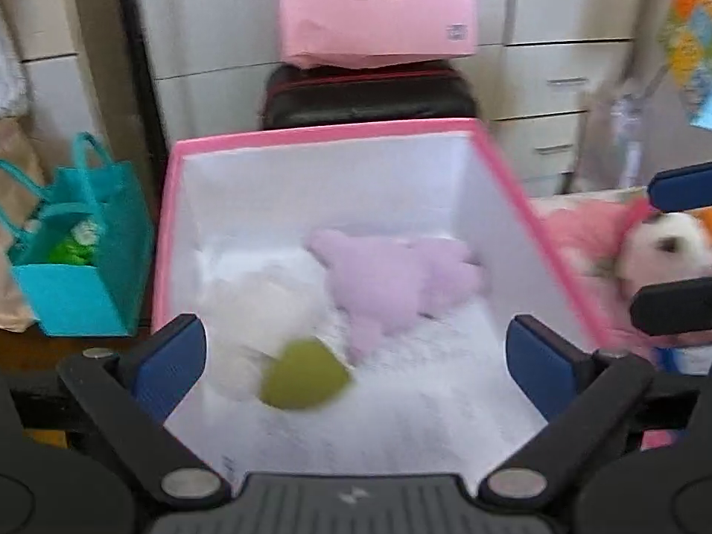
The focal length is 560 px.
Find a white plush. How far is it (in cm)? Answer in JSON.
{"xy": [255, 315], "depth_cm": 31.8}
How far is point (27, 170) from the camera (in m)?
0.971
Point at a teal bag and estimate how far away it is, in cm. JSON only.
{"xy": [83, 246], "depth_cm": 90.4}
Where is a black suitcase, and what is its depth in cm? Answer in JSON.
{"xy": [366, 95], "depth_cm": 88.5}
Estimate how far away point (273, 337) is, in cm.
31.4
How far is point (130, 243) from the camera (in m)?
0.974
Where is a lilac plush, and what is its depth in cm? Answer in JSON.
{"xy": [396, 281], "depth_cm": 36.4}
